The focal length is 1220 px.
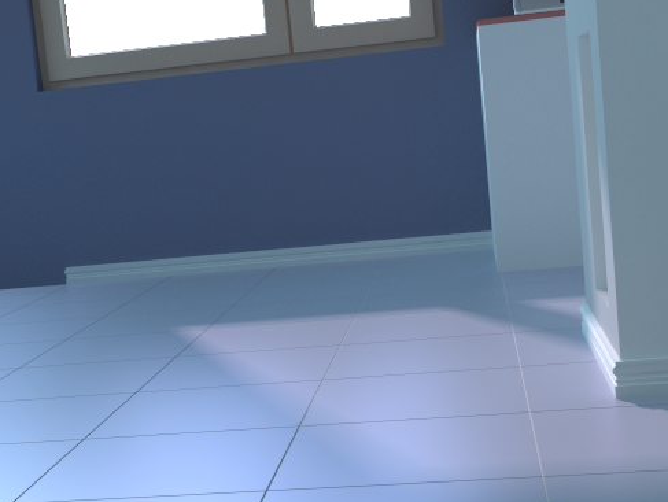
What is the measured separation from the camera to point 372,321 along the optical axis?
10.0 feet

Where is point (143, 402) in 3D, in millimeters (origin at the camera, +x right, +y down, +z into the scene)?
(-377, 299, 2380)

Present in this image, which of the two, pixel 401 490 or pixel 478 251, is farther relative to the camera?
pixel 478 251

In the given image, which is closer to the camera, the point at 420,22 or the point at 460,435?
the point at 460,435

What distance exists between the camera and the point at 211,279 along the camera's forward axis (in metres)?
4.20

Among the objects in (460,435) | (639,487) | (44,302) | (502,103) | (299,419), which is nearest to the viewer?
(639,487)

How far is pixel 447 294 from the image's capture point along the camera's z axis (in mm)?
3369

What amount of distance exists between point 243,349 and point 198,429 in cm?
73

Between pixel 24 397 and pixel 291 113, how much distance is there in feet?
6.56

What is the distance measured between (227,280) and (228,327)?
96cm

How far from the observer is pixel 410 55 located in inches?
167

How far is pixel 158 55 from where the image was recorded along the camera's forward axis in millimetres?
4364

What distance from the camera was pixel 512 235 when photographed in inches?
145

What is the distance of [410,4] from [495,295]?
1.39 metres

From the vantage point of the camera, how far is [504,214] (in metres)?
3.67

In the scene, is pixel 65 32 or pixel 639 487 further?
pixel 65 32

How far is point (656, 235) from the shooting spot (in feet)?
6.74

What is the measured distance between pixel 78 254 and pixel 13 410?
6.81ft

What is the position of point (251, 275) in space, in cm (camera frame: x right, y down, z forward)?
(-29, 8, 420)

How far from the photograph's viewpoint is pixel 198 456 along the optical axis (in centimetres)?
195

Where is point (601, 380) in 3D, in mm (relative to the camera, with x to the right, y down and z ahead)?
(480, 234, 2216)

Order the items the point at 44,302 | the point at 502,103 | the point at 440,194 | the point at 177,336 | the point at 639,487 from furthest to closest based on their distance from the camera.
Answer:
the point at 440,194 > the point at 44,302 > the point at 502,103 > the point at 177,336 > the point at 639,487

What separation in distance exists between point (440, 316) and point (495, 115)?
0.85 meters
